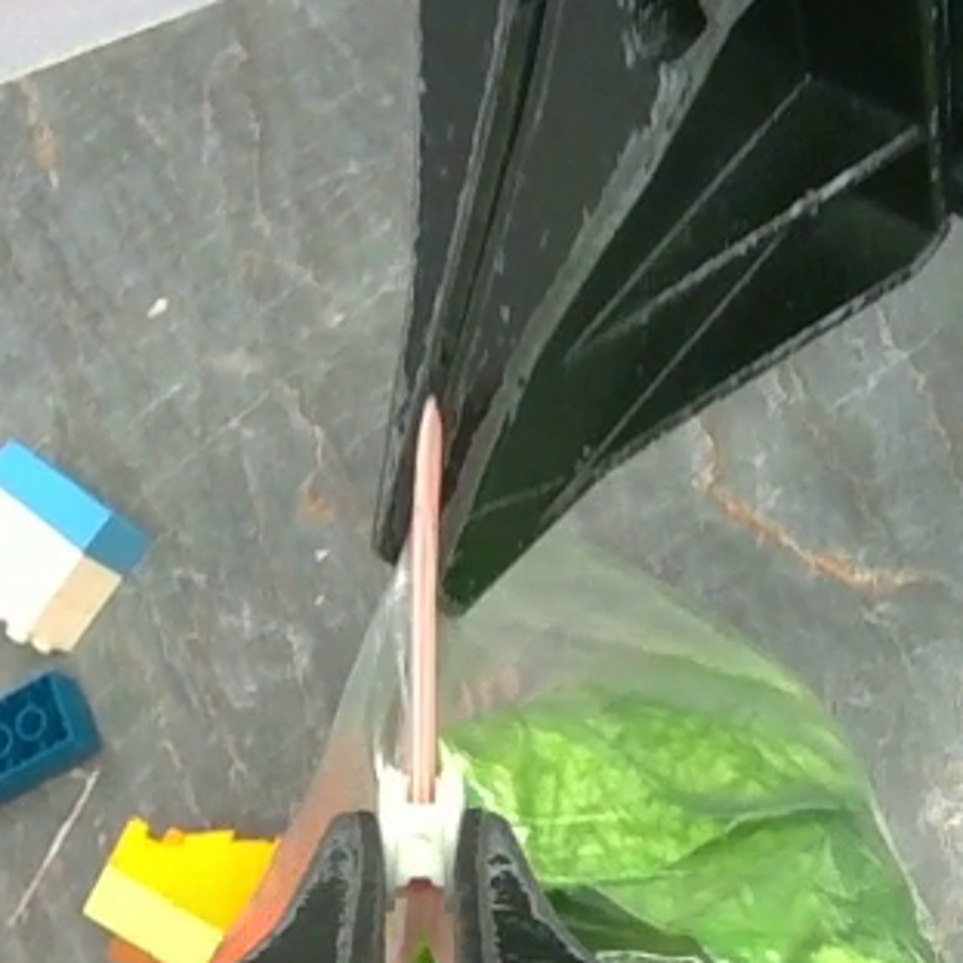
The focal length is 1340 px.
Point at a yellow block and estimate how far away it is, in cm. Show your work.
Pixel: (177, 878)
Edges: (137, 945), (207, 832)
Size in the image = √((207 - 137)² + (945 - 832)²) = 133 px
Actual size ≈ 4.6 cm
Depth = focal length × actual size / size in the image = 1340 × 4.6 / 133 = 46.3 cm
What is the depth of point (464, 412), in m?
0.153
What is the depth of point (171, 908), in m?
0.466
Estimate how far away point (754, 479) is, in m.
0.471
